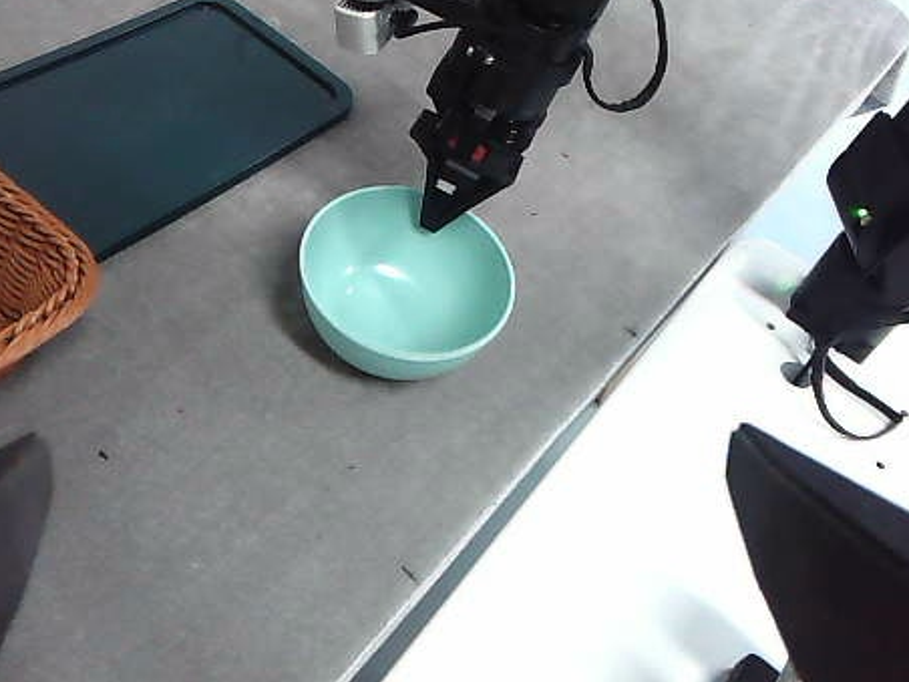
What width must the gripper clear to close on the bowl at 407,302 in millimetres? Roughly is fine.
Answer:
120
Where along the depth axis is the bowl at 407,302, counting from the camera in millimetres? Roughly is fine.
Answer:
542
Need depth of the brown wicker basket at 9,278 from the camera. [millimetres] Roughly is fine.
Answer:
470
